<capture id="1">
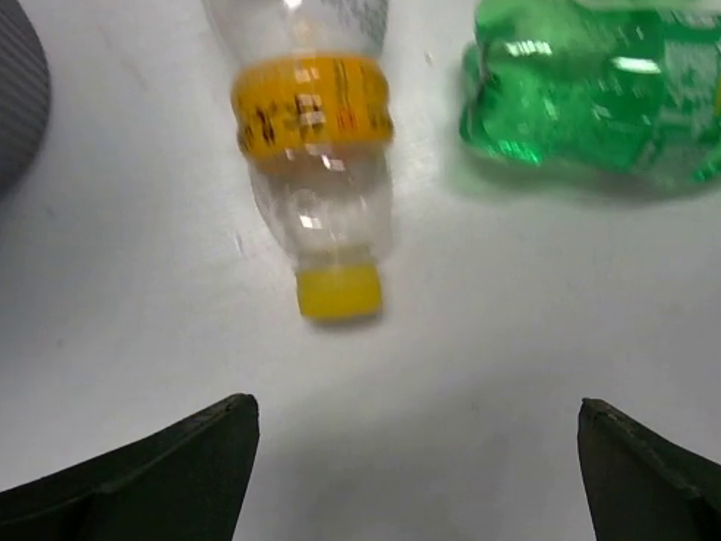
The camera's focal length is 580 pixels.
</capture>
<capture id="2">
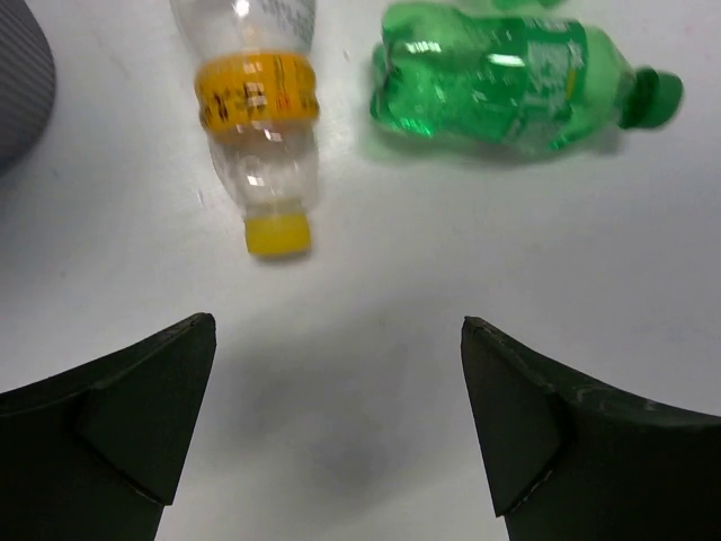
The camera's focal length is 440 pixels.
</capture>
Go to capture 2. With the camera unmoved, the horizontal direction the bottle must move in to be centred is left.
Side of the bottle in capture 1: right.
